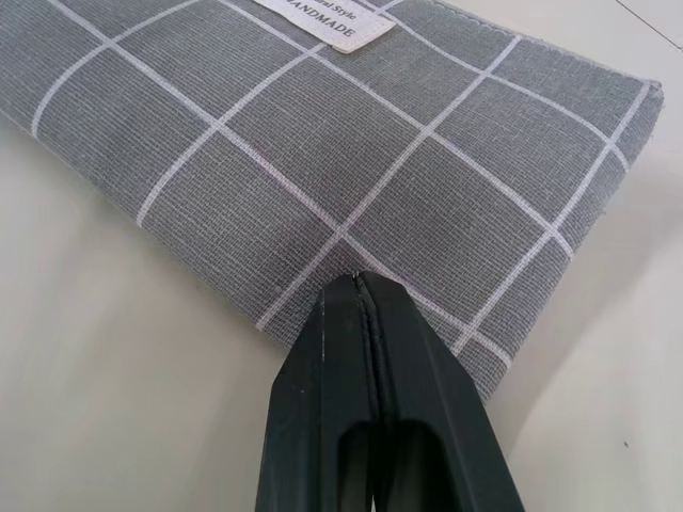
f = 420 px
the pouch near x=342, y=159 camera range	105 millimeters
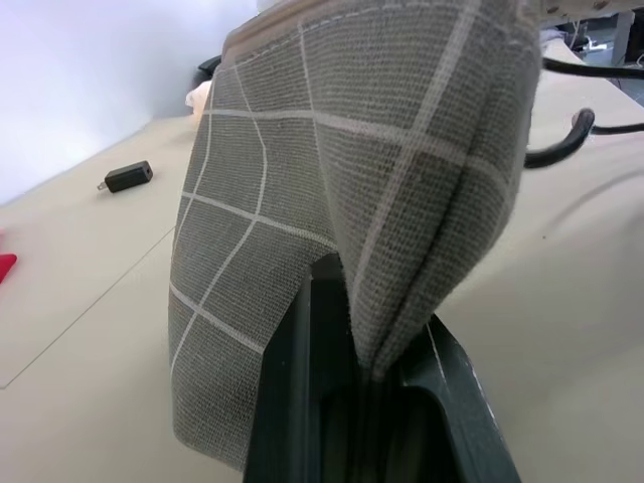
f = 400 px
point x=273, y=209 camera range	116 millimeters
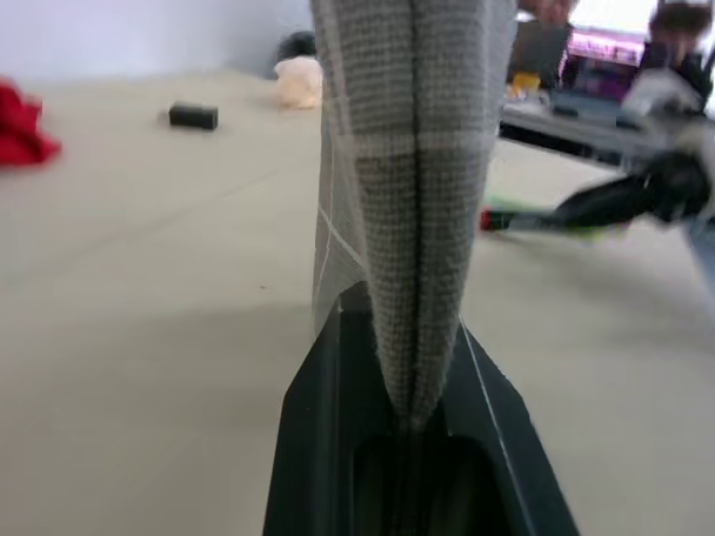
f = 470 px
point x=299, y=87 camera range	632 millimeters
